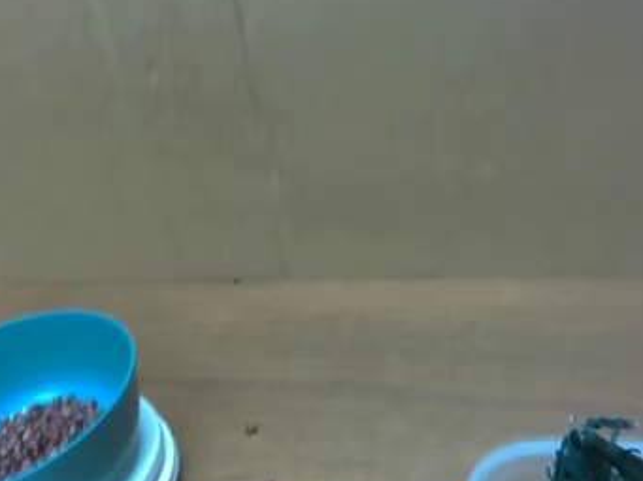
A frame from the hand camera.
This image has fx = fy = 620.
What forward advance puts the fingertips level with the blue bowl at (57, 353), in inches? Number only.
11.8
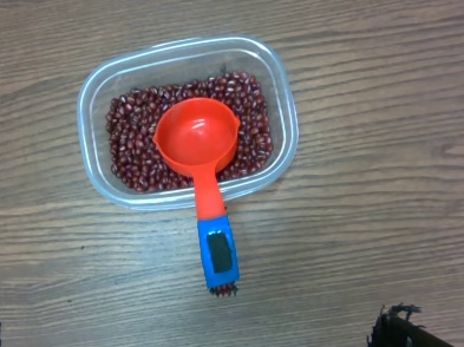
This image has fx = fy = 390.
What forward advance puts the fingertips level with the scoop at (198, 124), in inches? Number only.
9.5
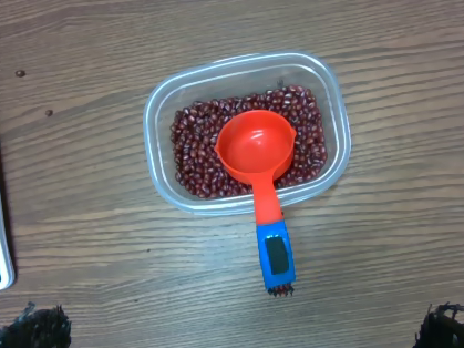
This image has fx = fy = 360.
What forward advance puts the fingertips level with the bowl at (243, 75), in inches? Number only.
9.3
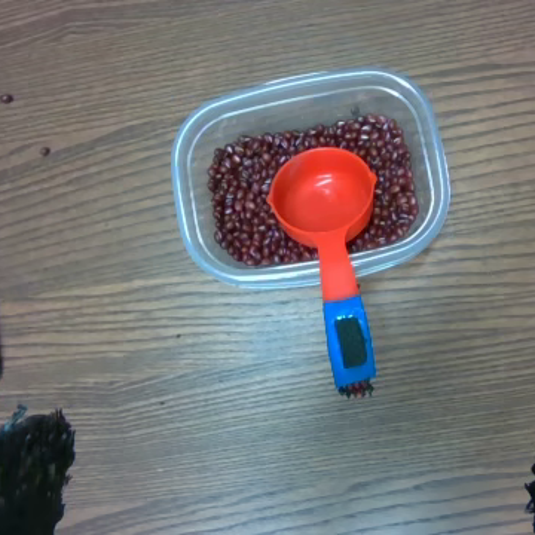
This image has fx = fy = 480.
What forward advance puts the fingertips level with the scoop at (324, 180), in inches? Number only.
9.5
